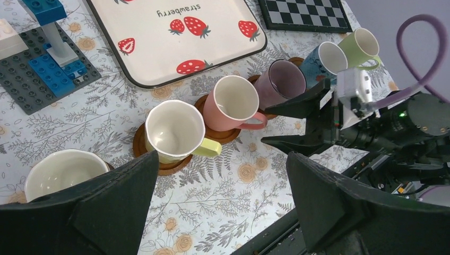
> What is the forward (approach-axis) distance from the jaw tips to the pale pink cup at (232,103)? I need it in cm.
I'd say 24.6 centimeters.
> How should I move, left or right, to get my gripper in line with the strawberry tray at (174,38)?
Looks like left.
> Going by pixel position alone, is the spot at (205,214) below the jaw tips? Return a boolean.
True.
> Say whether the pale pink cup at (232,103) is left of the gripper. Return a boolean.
False
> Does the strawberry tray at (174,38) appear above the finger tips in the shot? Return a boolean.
True.
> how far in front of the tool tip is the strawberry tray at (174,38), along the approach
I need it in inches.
15.3 inches or so.
